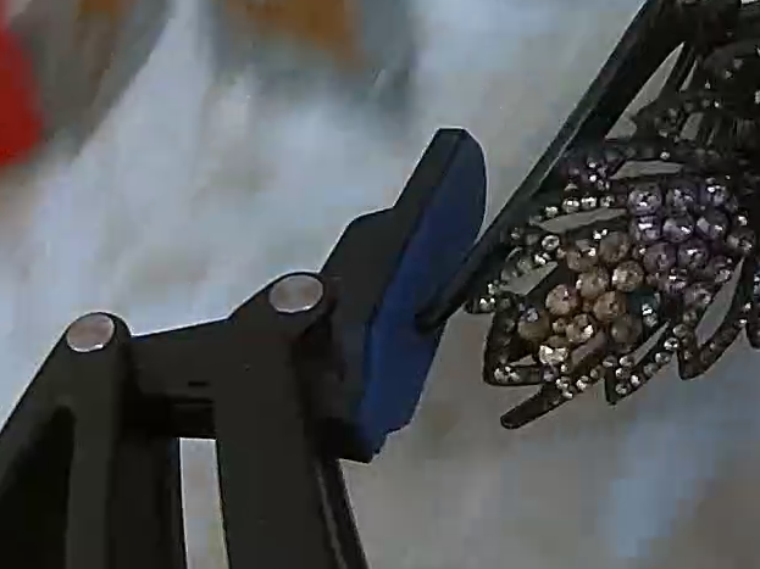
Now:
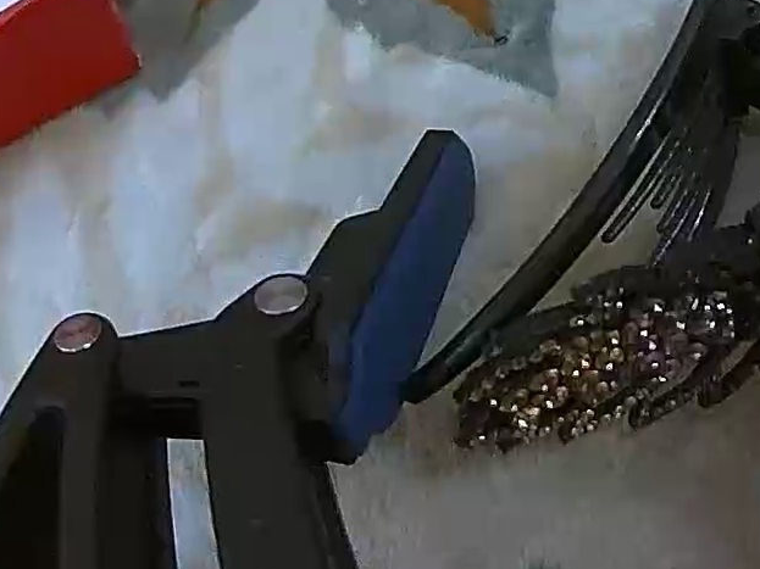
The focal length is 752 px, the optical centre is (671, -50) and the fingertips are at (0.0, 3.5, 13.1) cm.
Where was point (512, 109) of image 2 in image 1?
[381, 156]
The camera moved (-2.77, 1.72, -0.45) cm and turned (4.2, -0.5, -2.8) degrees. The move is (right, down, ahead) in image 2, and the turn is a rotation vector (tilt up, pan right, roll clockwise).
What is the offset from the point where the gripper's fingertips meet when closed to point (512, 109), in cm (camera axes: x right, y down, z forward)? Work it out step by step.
In image 1: (381, 156)
Lens distortion: too large to triangulate
Depth by eye ~ 13.3 cm
Right of the camera = (x - centre x) * depth / focal length = (512 - 671) * 13.3 / 752 = -2.8 cm
Down from the camera = (y - centre y) * depth / focal length = (109 - (-50)) * 13.3 / 752 = 2.8 cm
From the fingertips = (right, down, depth) - fingertips = (-2.8, 2.8, 13.3) - (0.0, 3.5, 13.1) = (-2.8, -0.7, 0.2) cm
Between the fingers? maybe
